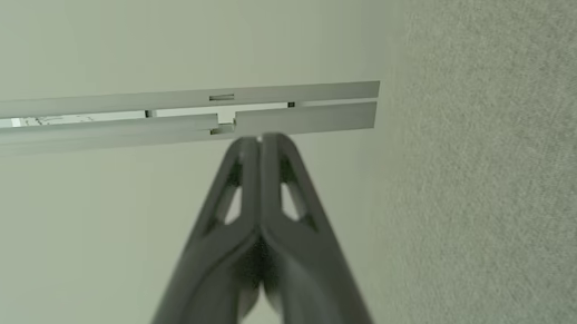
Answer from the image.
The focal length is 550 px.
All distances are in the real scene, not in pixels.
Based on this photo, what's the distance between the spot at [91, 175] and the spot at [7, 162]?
~11.5 cm
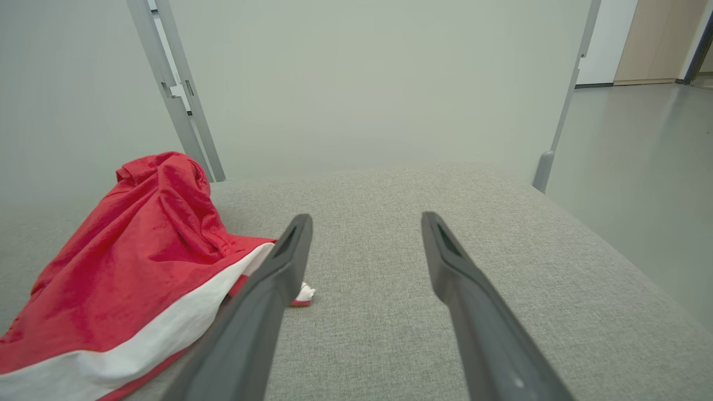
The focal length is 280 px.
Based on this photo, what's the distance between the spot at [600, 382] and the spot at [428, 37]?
~68.3 cm
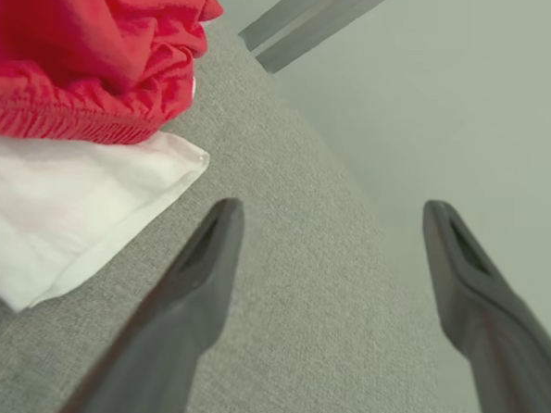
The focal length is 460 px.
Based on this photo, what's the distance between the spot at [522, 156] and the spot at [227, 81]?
~59.2 cm
